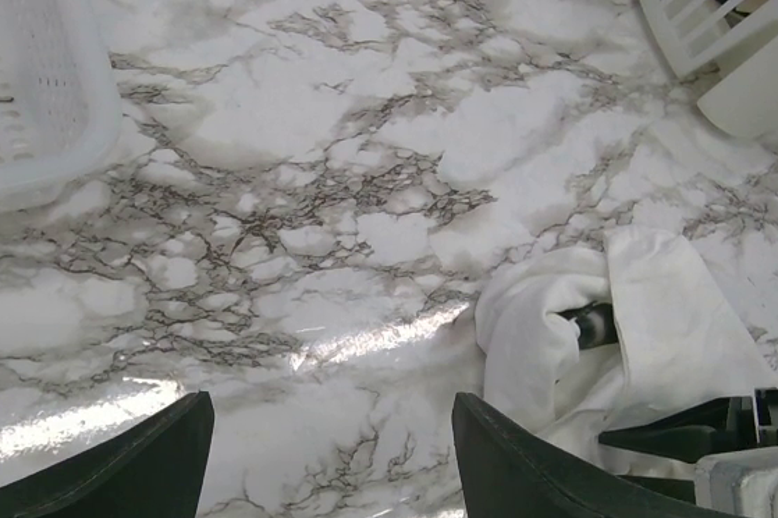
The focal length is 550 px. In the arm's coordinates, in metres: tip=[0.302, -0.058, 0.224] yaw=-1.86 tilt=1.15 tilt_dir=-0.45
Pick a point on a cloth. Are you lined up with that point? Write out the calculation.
Cloth: at (684, 354)
Going straight down, the gripper lands at: (235, 446)
Error right in the image ≈ 0.273 m
Error up in the image ≈ 0.056 m
Image right, in the arm's axes = (cos(yaw), sin(yaw)) = (cos(-1.86), sin(-1.86)) = (-0.285, -0.958)
Image up, in the arm's axes = (-sin(yaw), cos(yaw)) = (0.958, -0.285)
Move = error right × image right + error up × image up = 0.273 × (-0.285, -0.958) + 0.056 × (0.958, -0.285) = (-0.024, -0.277) m
New position = tip + move = (0.302, -0.058) + (-0.024, -0.277) = (0.278, -0.335) m
Distance to move = √((-0.024)² + (-0.277)²) = 0.278 m
Lined up (within 0.02 m)? 0.278 ≥ 0.02, so no
